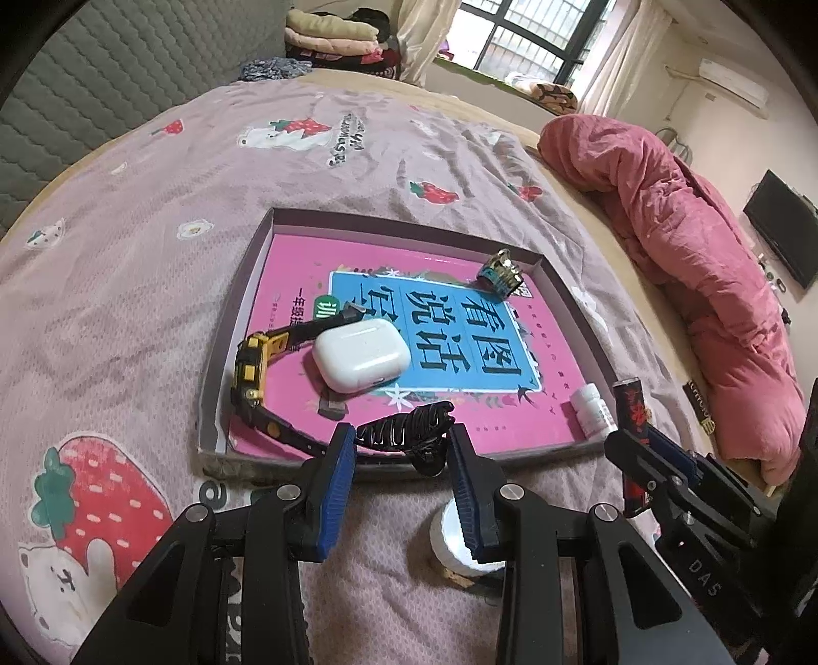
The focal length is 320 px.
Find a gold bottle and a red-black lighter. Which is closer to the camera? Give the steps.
Gold bottle: pixel (505, 272), depth ≈ 27.7 cm
Red-black lighter: pixel (632, 408), depth ≈ 13.8 cm
Comparison: 13.8 < 27.7
Closer to the camera: red-black lighter
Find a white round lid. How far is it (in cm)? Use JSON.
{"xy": [453, 535], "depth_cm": 14.6}
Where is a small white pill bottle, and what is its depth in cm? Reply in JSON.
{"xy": [594, 408], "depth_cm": 21.2}
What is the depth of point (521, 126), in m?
2.168
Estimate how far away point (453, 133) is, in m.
0.616
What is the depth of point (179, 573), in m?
0.046
